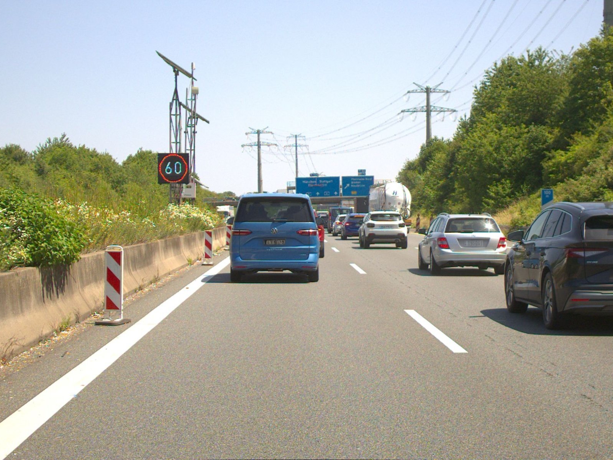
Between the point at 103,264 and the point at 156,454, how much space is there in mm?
12024

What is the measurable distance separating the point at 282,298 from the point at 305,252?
474 cm

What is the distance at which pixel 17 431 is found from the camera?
9.01m

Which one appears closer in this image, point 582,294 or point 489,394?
point 489,394

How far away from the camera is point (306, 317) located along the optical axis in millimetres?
18545

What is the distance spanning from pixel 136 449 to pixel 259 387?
9.88ft

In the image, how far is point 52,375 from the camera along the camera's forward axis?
11.9 m

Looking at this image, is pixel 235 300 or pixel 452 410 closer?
pixel 452 410

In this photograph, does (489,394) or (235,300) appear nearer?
(489,394)

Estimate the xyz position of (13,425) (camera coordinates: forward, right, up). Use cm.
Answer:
(915, -205, -135)

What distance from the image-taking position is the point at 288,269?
27913mm

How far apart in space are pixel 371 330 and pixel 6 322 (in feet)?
17.5

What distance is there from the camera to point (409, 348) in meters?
14.5

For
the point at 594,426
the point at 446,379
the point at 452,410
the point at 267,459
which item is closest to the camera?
the point at 267,459

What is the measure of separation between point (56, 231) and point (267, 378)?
4.95 metres

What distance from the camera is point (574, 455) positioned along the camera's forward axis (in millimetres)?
8203

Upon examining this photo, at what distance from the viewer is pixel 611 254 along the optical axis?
50.6 feet

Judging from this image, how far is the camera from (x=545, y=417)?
9.66 meters

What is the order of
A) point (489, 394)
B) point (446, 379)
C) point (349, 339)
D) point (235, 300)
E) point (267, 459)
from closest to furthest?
point (267, 459)
point (489, 394)
point (446, 379)
point (349, 339)
point (235, 300)

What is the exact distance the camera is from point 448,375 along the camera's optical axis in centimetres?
1209

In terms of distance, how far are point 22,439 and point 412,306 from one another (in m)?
12.5

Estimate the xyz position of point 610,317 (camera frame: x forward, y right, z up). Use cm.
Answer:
(1560, 360, -103)

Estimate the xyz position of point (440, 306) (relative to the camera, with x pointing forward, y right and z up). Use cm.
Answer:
(2080, 211, -120)
